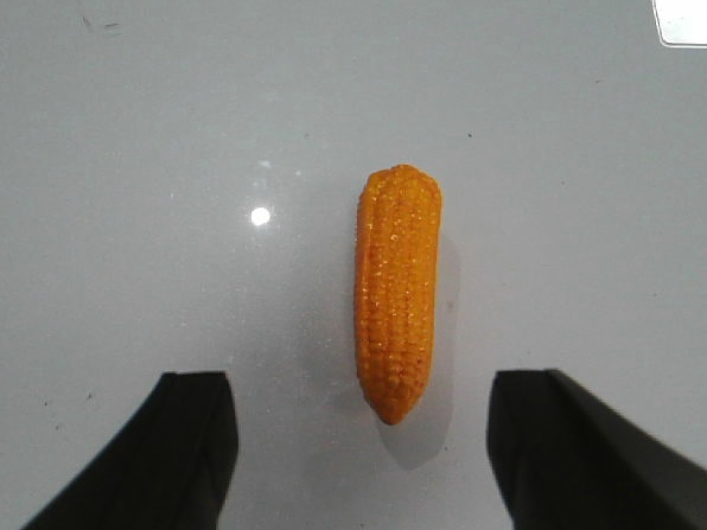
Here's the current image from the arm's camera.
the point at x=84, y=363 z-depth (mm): 321
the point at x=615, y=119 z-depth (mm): 374
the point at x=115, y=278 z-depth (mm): 343
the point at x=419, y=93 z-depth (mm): 393
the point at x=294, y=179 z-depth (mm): 368
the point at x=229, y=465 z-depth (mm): 109
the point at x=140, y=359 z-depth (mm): 320
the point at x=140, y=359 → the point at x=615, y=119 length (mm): 321
